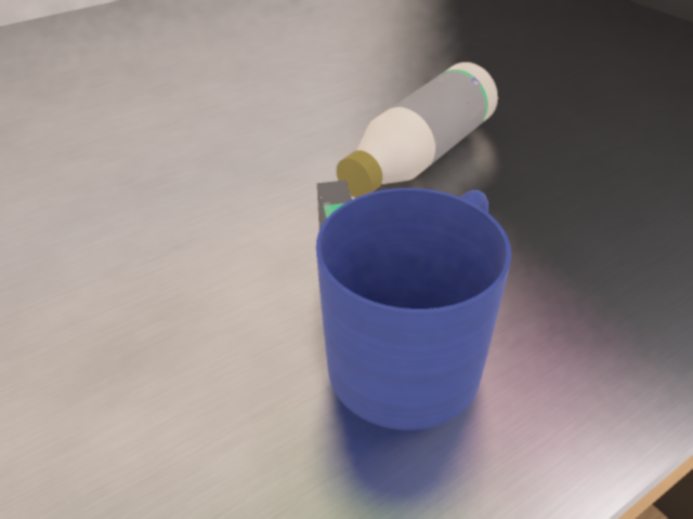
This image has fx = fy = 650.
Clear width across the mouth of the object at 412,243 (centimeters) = 8.3cm
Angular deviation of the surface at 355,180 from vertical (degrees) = 0°
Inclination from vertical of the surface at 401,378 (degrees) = 2°
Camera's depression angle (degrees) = 41°
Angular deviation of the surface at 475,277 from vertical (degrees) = 2°
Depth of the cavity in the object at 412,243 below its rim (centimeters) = 8.2cm
